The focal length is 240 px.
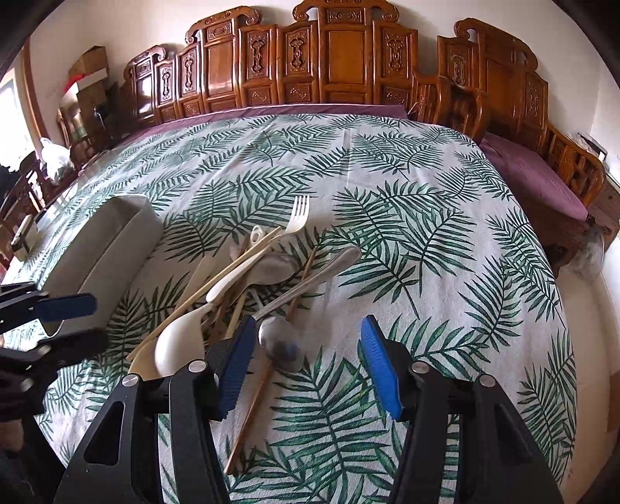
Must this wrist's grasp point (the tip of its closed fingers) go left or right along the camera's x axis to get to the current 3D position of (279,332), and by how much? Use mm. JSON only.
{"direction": "left", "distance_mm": 23}

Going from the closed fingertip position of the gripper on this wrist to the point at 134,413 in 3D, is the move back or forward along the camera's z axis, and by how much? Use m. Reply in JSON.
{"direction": "back", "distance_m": 0.079}

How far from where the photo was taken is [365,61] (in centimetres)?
81.4

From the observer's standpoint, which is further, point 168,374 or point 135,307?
point 135,307

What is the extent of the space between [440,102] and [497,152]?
330 millimetres

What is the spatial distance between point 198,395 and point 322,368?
0.11 meters

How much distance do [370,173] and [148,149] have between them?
2.075 ft

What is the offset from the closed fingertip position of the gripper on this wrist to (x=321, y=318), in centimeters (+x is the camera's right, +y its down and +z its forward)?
(0.9, 0.9, 5.8)

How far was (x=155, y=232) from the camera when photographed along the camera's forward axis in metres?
0.25

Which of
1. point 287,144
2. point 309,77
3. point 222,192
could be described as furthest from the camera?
point 309,77

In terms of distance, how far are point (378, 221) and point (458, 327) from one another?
141mm

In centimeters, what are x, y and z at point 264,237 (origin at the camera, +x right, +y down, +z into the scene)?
(-4.4, -2.4, 23.0)

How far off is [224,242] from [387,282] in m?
0.17

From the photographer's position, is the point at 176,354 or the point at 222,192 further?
the point at 222,192

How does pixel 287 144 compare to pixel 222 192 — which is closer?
pixel 222 192

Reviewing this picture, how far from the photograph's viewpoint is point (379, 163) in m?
0.34

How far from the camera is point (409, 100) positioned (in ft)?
2.89

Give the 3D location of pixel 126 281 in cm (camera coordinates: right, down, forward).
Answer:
(-20.6, 2.2, 21.3)

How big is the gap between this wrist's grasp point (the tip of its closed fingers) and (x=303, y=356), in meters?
0.05

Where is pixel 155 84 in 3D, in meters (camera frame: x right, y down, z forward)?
(-1.060, -1.230, 1.050)

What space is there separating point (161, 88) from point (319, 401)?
187.2 centimetres

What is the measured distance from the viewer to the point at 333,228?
0.824ft

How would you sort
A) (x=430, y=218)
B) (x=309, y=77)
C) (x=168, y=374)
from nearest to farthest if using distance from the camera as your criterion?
(x=168, y=374), (x=430, y=218), (x=309, y=77)

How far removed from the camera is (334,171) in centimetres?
32.7

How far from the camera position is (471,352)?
15.2 cm

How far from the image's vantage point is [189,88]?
1055 millimetres

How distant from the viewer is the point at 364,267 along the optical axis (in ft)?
0.71
